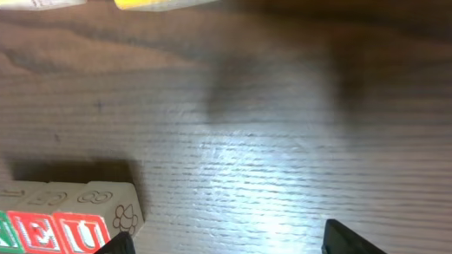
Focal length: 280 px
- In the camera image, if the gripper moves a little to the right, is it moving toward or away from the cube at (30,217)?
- Away from
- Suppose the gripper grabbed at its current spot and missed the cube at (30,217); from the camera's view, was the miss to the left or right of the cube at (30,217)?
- Right
